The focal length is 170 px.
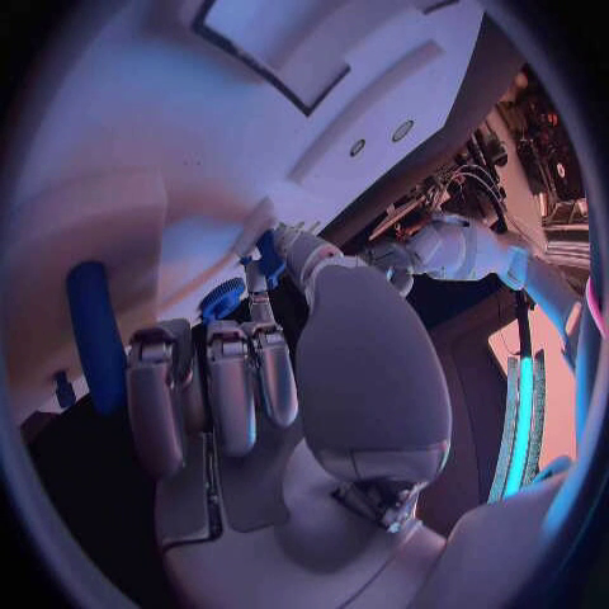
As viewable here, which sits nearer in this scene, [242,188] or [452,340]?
[242,188]

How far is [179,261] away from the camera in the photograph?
9.0cm

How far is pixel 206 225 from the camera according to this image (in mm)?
84

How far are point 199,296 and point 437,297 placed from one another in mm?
3029

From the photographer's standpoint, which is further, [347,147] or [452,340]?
[452,340]

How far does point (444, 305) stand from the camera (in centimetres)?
211.8

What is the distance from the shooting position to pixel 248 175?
2.92 inches

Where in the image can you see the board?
(192, 127)

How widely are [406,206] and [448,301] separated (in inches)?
70.64

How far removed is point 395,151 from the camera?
13.0 centimetres

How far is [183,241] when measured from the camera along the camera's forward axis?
7.9cm

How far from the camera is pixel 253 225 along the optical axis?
4.43 inches

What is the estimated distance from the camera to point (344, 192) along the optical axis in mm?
165

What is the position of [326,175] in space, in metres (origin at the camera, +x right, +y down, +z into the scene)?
(0.019, -0.075, 0.111)

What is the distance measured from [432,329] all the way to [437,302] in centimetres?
34.8

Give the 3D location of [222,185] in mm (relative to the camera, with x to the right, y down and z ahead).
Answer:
(-36, -45, 69)

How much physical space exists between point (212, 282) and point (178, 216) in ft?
0.328

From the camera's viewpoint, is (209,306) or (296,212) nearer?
(296,212)
